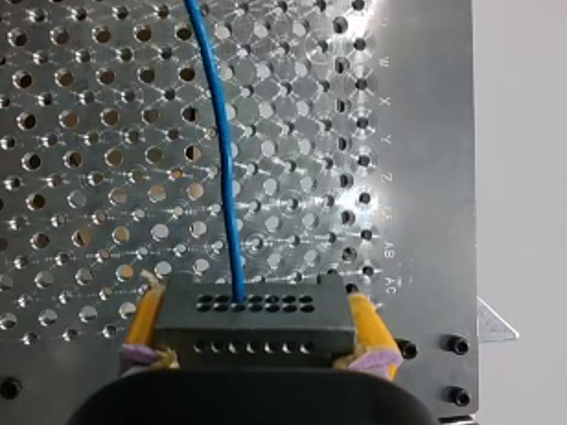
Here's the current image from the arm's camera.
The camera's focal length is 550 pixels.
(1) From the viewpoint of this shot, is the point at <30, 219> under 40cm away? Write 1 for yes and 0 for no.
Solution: 1
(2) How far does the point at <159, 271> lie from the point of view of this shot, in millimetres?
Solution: That's 286mm.
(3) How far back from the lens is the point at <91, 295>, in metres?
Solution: 0.281m from the camera.
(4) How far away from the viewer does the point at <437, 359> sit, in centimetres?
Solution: Estimated at 31.5cm.
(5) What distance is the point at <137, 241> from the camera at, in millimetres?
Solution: About 283mm from the camera.
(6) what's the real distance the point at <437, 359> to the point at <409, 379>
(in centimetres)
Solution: roughly 1.9cm
